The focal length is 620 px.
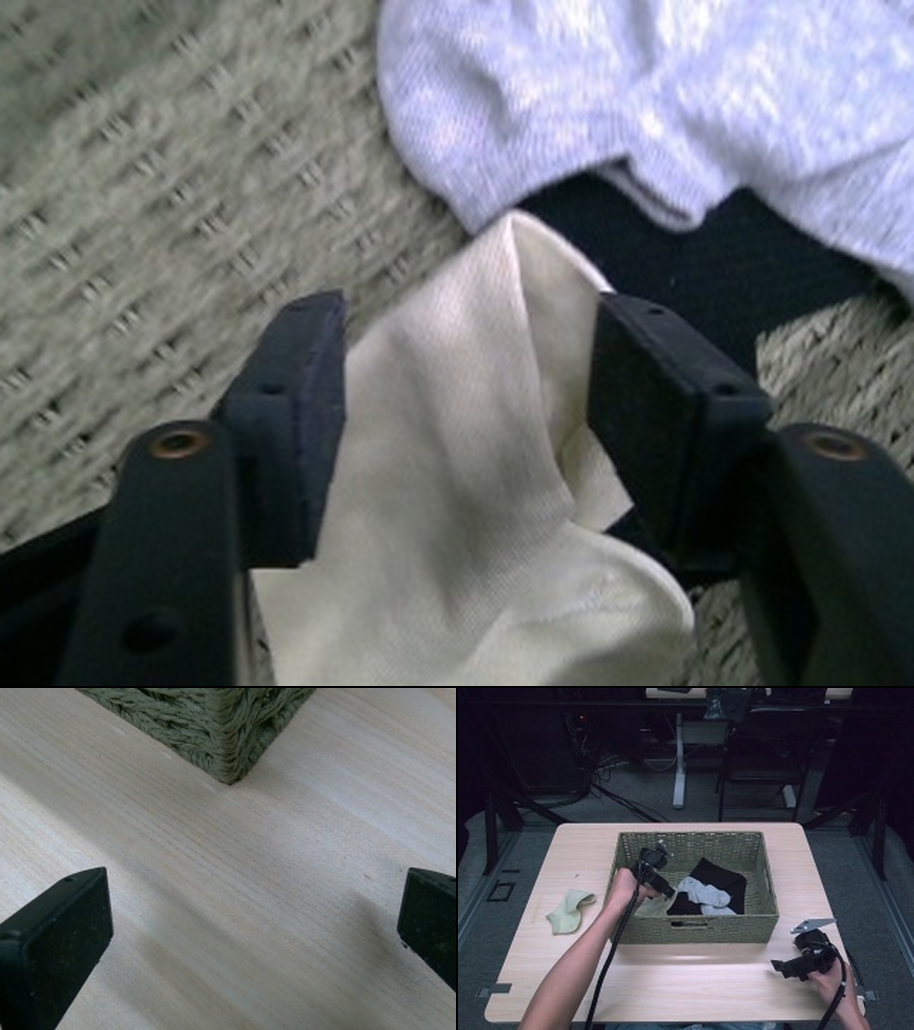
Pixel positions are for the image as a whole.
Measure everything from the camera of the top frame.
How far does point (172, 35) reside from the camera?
142mm

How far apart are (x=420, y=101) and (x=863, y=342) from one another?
133 millimetres

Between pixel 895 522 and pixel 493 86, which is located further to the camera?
pixel 493 86

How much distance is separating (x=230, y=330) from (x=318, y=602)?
0.063m

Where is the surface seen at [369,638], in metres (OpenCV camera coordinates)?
(-0.019, 0.064, 0.133)

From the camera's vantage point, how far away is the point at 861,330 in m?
0.172

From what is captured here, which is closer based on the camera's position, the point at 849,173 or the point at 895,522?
the point at 895,522

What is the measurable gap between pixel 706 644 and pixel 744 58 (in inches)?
5.58

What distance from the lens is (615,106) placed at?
13.7cm

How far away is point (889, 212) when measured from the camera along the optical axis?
0.148 metres

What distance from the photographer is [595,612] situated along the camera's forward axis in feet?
0.412

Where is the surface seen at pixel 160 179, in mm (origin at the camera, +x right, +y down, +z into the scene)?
(-69, -38, 140)

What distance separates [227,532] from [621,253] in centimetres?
11.0

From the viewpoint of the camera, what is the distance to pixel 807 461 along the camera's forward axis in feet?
0.236

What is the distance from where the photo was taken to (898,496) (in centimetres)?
6.7

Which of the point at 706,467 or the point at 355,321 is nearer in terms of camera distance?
the point at 706,467

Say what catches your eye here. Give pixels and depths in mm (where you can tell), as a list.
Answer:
- grey sock [706, 115]: 139 mm
- cream sock [467, 500]
- black garment [706, 269]: 149 mm

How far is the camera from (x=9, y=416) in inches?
5.18
